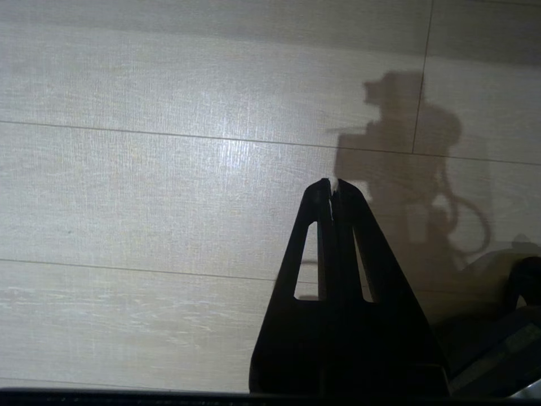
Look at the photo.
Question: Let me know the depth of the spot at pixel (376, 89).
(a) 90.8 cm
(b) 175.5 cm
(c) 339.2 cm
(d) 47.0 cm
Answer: d

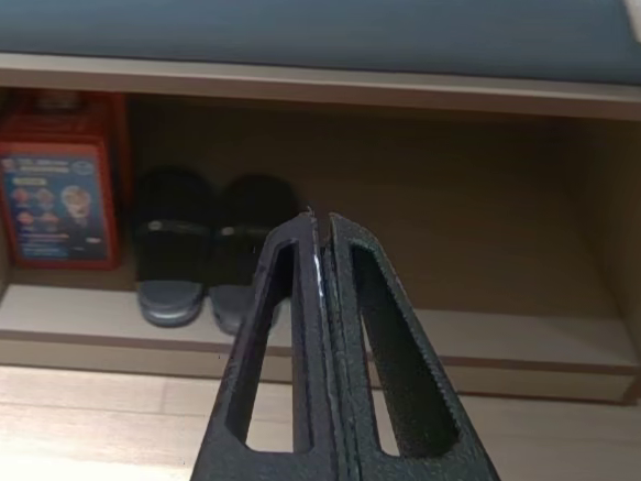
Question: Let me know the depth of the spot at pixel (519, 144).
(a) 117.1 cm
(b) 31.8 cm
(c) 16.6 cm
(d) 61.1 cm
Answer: a

